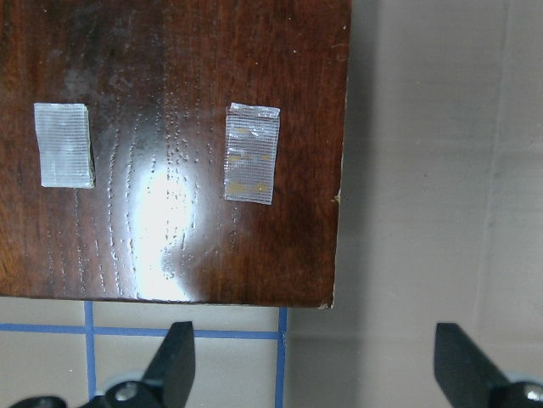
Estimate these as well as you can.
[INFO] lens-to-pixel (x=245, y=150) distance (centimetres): 24.7
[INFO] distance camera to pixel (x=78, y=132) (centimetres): 24.4
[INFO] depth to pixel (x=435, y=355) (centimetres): 13.9
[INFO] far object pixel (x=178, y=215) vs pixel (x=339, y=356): pixel (x=339, y=356)
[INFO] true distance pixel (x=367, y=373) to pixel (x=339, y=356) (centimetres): 4.3
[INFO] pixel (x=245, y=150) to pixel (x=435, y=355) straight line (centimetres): 15.8
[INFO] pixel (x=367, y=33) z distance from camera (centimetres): 43.5
